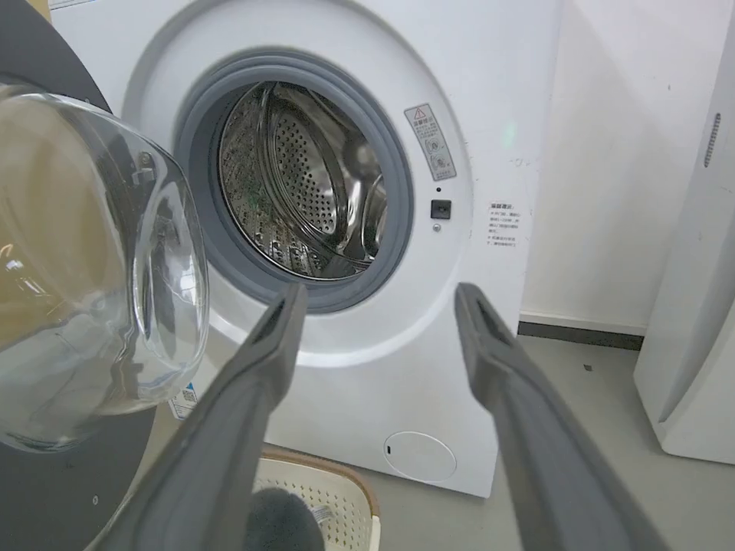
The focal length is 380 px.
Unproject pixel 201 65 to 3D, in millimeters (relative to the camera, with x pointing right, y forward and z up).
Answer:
(-195, 443, 248)

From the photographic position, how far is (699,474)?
61.5 cm

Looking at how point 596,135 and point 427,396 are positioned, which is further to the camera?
point 596,135

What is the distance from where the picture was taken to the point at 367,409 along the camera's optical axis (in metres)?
0.571

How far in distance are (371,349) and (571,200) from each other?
59.4 centimetres

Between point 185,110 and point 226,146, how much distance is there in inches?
3.52

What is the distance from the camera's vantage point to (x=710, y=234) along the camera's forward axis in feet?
1.773

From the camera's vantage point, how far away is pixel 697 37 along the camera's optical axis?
639 mm

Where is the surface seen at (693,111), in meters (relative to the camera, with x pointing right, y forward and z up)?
(0.623, 0.683, 0.313)

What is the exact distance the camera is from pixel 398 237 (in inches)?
17.88

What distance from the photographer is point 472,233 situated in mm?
405

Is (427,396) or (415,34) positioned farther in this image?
(427,396)

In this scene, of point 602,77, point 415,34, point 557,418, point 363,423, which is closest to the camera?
point 557,418

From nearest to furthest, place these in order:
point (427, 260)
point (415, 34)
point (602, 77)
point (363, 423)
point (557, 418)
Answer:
point (557, 418) → point (415, 34) → point (427, 260) → point (363, 423) → point (602, 77)

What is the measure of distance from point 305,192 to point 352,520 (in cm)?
65.9

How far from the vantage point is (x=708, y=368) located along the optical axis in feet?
1.810

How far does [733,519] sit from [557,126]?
74.3cm

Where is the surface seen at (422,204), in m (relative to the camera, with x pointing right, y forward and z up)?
(0.064, 0.429, 0.080)

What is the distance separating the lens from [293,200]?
905 millimetres

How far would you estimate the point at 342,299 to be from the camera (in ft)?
1.702

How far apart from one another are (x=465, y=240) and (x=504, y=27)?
20.5 cm

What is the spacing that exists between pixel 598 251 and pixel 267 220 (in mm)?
752

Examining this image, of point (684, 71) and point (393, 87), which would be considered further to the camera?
point (684, 71)
